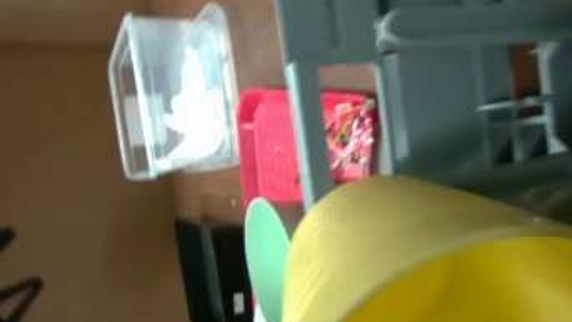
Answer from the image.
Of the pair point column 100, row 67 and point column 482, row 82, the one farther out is point column 100, row 67.
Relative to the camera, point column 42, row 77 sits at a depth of 1050 millimeters.
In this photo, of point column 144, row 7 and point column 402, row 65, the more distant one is point column 144, row 7.
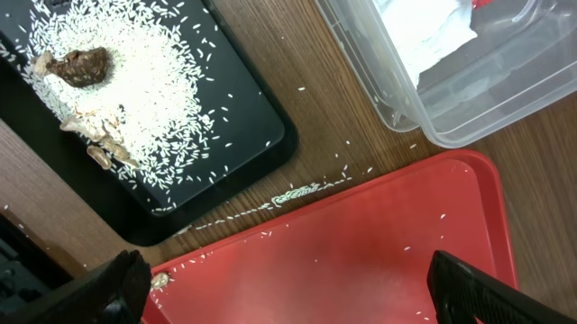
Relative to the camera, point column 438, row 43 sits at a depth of 243 millimeters.
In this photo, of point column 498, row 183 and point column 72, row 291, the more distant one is point column 498, row 183.
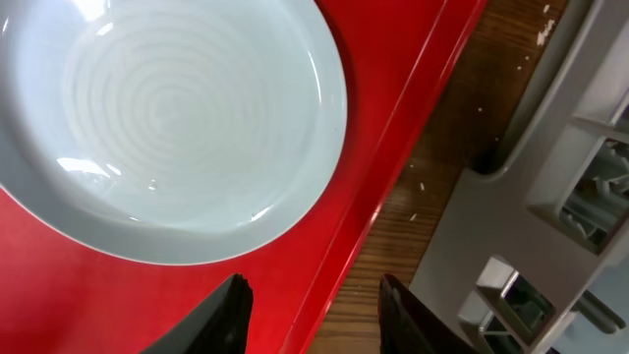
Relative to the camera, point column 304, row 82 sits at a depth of 181 millimeters.
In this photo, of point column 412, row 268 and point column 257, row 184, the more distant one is point column 412, row 268.
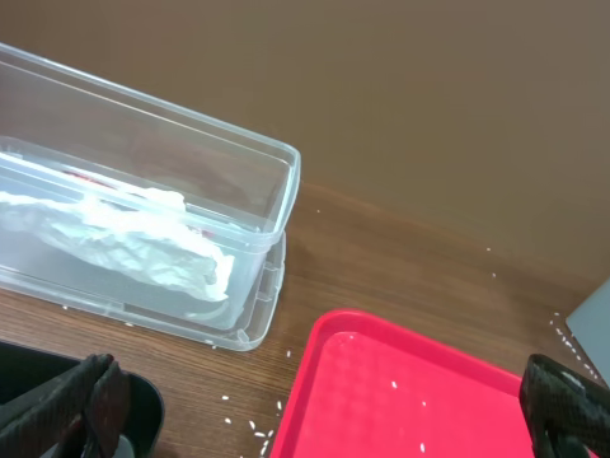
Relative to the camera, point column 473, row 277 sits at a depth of 537 millimeters.
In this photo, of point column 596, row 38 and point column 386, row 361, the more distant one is point column 596, row 38.
